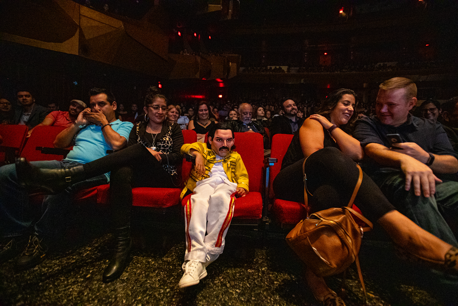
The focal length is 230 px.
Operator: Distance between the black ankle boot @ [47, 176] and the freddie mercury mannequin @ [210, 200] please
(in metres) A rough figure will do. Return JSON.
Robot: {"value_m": 0.87}
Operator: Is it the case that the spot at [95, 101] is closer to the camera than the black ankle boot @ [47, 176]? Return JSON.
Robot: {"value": false}
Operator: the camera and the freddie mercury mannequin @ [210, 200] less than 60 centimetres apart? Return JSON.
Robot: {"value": false}
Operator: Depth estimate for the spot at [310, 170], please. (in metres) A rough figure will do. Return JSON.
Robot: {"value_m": 1.23}
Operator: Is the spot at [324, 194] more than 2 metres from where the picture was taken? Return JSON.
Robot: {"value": false}
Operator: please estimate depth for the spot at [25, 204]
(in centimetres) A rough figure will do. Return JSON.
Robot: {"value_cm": 138}
